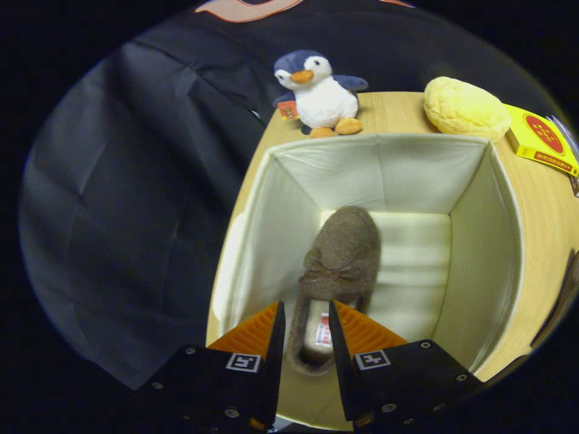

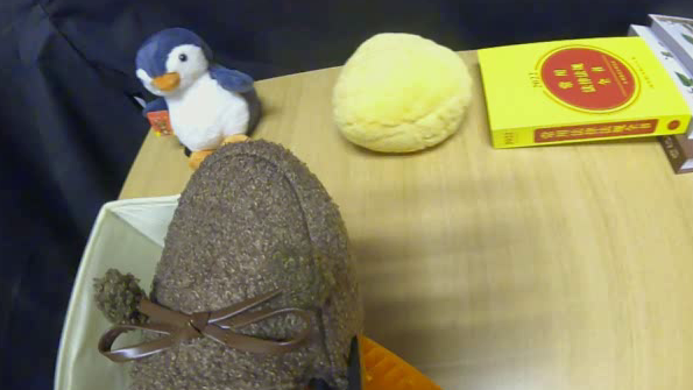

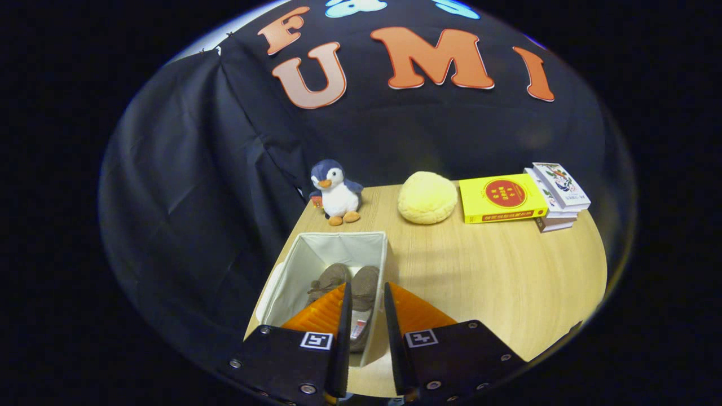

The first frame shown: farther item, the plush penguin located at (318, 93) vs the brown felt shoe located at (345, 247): plush penguin
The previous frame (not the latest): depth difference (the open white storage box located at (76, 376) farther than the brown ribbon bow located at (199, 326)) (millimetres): 117
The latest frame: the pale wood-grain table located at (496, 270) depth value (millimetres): 346
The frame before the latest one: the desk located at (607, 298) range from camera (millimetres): 311
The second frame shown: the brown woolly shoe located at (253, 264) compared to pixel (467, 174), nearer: brown woolly shoe located at (253, 264)
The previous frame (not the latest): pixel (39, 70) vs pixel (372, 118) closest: pixel (372, 118)
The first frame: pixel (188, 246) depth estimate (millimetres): 689
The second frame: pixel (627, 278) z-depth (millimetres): 313
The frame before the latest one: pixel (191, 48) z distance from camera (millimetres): 443
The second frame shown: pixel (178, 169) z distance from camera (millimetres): 587
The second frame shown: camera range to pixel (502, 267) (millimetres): 367
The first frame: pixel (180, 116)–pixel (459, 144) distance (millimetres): 838
